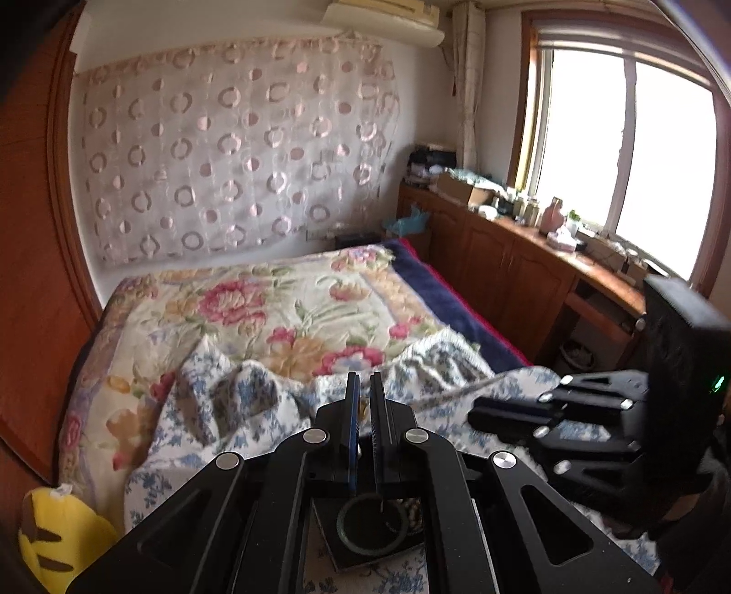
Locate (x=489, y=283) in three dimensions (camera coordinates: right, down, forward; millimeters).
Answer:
(718, -162, 1513)

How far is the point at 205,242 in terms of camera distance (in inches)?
65.92

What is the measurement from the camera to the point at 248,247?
1.844m

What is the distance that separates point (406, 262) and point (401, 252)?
0.086 metres

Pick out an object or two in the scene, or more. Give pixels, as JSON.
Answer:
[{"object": "green bangle", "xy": [366, 523]}]

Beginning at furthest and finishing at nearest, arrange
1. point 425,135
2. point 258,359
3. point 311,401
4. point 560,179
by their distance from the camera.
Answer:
point 425,135
point 560,179
point 258,359
point 311,401

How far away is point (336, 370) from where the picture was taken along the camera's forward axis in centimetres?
74.8

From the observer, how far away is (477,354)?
0.843 m

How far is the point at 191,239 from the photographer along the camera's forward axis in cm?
161.4

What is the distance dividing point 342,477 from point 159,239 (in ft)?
6.766

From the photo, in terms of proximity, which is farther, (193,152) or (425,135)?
(425,135)

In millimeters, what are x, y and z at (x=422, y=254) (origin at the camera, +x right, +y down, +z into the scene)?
(403, -392, 1909)

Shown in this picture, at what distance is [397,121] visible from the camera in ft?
5.738

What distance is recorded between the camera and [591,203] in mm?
1205

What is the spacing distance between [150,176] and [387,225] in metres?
1.686

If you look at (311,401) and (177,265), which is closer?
(311,401)

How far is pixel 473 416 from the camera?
0.154m

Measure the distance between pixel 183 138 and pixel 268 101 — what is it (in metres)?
0.580
